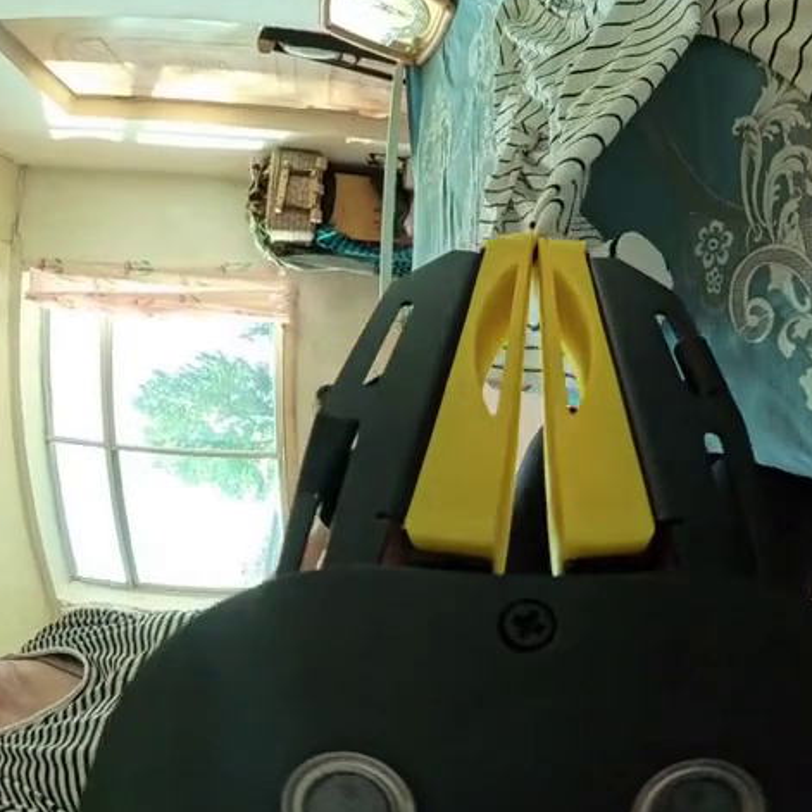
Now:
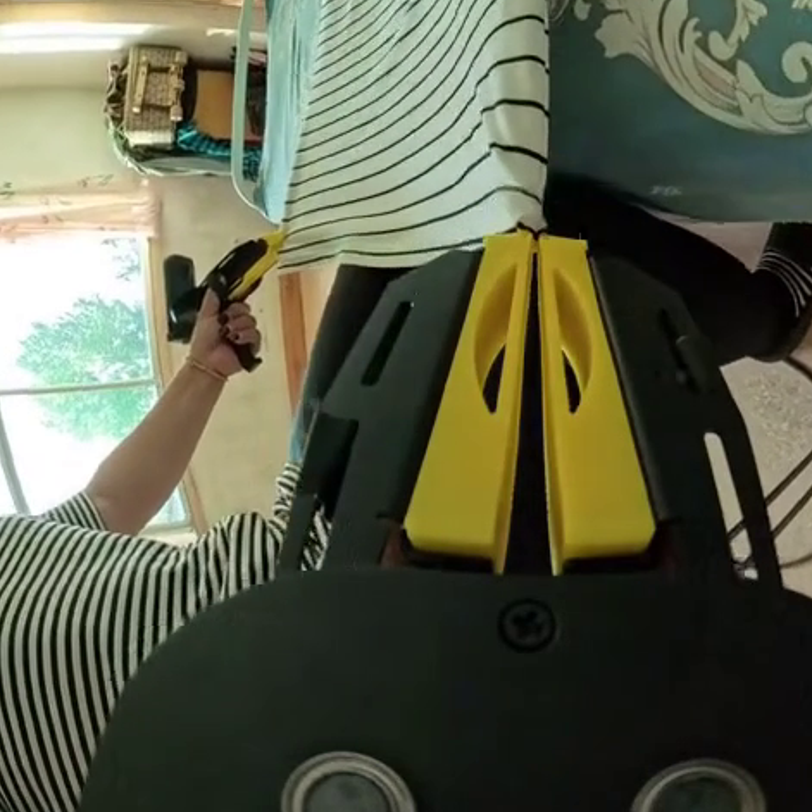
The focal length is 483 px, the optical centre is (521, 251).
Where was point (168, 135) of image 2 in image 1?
[307, 234]
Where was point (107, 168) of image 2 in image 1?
[246, 256]
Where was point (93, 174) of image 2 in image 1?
[232, 261]
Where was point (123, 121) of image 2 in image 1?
[264, 218]
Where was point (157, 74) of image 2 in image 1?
[298, 178]
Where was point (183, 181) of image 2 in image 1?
[320, 276]
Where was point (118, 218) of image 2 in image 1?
[255, 303]
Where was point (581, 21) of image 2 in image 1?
[785, 357]
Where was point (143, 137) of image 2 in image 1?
[284, 234]
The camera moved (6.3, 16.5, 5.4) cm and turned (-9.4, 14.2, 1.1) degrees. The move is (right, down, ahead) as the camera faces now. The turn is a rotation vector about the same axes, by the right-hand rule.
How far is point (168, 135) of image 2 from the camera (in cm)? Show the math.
In image 1: (307, 234)
Lens distortion: too large to triangulate
Estimated depth ≈ 221.9 cm
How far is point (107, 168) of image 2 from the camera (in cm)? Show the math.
In image 1: (246, 256)
Lens distortion: too large to triangulate
Estimated depth ≈ 252.7 cm
